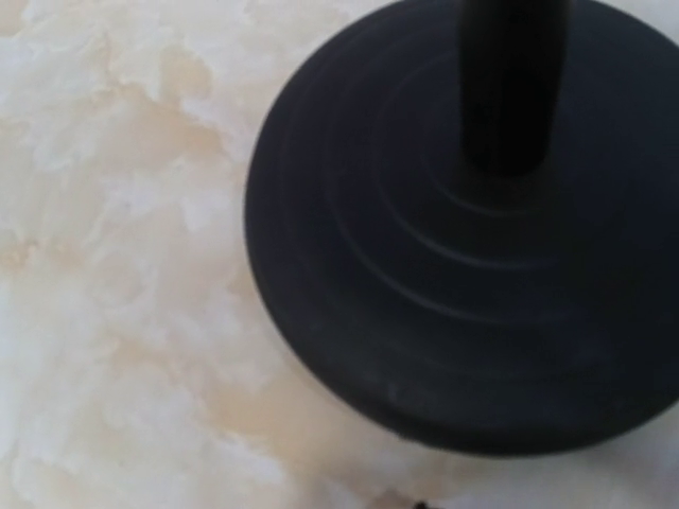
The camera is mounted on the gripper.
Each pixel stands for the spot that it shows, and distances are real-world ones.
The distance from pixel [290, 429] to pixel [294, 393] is 0.008 meters.
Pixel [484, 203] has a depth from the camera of 0.103 meters.
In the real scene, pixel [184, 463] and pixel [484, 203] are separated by 0.083 meters, point to point.
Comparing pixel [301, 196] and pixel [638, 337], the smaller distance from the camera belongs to pixel [638, 337].
